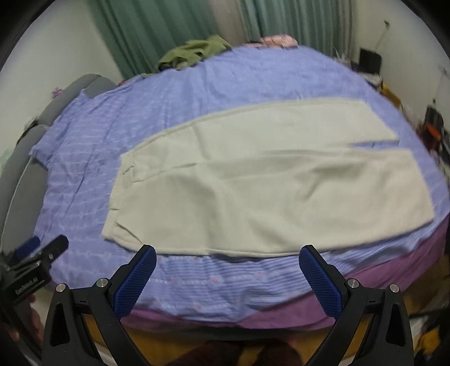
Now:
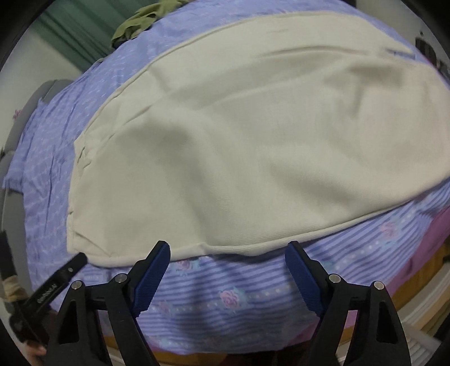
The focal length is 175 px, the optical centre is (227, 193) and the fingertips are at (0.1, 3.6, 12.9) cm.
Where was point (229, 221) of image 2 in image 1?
[224, 239]
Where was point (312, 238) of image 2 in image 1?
[262, 256]
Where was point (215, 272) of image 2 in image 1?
[210, 264]
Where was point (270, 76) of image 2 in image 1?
[265, 168]
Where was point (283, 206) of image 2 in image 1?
[251, 238]
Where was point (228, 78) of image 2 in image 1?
[242, 164]
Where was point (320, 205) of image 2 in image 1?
[268, 242]
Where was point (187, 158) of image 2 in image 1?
[210, 205]
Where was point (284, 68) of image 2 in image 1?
[274, 164]
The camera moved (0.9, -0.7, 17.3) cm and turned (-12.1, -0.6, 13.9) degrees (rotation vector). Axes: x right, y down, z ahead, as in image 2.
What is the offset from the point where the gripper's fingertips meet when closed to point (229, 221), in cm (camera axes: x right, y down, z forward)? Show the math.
Same point in image 1: (224, 239)
Lens distortion: too large to triangulate
Estimated depth: about 14.5 cm
Right of the camera = (x - centre x) * depth / focal length = (229 - 227) * 14.5 / 175 = 0.2 cm
Down from the camera = (y - centre y) * depth / focal length = (221 - 193) * 14.5 / 175 = 2.3 cm
Offset = (right, down, depth) - fingertips = (0.2, 2.3, 14.5) - (0.1, 3.6, 12.9) = (0.1, -1.3, 1.6) cm
Would the fingertips close on that exact spot? no
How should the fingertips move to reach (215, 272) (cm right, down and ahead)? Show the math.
Same point in image 1: (210, 264)
Lens distortion: small
Without the rotation = (210, 264) rotated by (12.1, 0.6, -13.9) degrees = (225, 226)
Disparity in y = 226 - 272 = -46 px
Pixels from centre = 226 - 193 = 33 px
Depth = (focal length * move down - pixels from centre * move ahead) / disparity = (175 * (-0.7) - 33 * 17.3) / (-46) = (-122.5 - 570.9) / (-46) = -693.4 / (-46) = 15.1 cm
Right of the camera: about -1.1 cm
Down from the camera: about 7.3 cm
Offset = (right, down, depth) - fingertips = (-1.1, 7.3, 15.1) - (0.1, 3.6, 12.9) = (-1.2, 3.7, 2.2) cm
Would the fingertips close on that exact spot? no
